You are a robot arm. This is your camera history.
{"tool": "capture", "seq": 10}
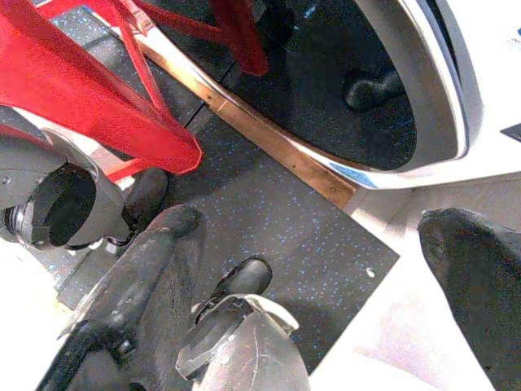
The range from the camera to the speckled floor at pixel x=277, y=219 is 65 centimeters.
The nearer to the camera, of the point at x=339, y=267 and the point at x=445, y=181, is the point at x=445, y=181.
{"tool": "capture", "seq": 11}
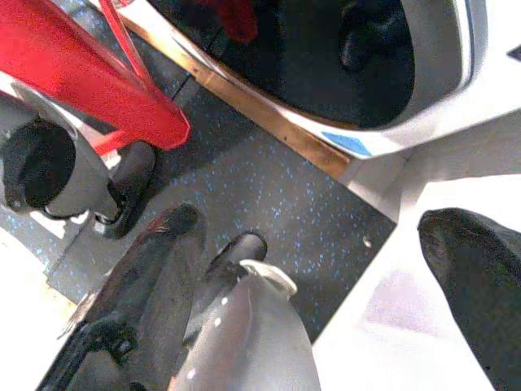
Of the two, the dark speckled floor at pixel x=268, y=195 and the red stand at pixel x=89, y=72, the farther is the dark speckled floor.
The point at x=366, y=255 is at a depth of 62 centimeters.
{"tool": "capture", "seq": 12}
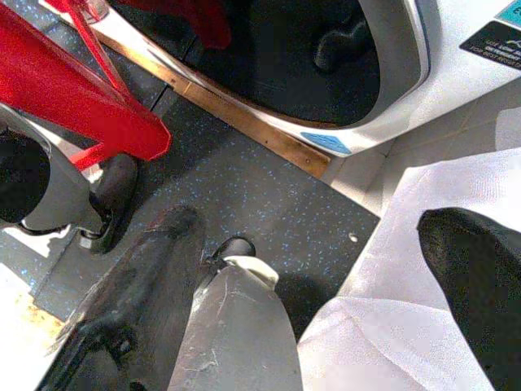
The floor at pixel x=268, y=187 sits 63 centimeters from the camera.
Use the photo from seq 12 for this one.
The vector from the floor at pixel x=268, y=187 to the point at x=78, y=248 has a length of 38 centimeters.
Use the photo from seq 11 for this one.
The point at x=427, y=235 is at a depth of 10 centimeters.
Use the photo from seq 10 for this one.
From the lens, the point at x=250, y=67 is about 61 centimeters away.
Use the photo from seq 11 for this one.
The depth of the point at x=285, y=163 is 63 centimeters.
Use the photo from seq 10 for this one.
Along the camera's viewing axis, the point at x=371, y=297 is 64 centimeters out.
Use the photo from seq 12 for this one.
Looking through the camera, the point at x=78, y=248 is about 63 centimeters away.
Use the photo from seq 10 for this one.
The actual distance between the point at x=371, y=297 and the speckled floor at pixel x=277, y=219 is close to 24 centimeters.
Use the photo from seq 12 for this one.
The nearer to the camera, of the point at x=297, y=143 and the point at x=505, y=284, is the point at x=505, y=284.
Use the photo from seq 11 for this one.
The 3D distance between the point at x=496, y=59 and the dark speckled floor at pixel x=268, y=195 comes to 44 centimeters.
